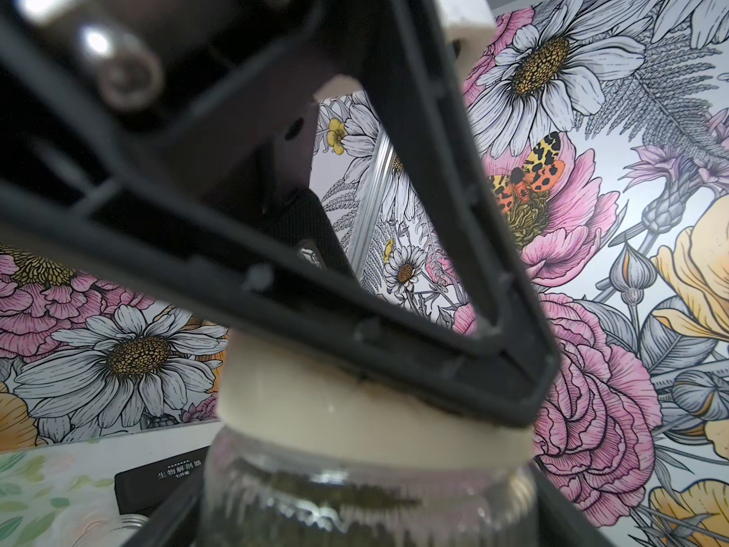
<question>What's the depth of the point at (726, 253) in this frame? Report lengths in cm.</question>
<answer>34.5</answer>
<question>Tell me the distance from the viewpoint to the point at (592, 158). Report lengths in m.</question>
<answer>0.461</answer>
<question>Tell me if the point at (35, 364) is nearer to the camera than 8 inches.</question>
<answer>no</answer>
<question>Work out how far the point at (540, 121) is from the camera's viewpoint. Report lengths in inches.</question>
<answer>20.8</answer>
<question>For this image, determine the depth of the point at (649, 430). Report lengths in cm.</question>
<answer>37.0</answer>
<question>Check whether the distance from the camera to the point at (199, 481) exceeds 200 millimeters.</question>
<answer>no</answer>
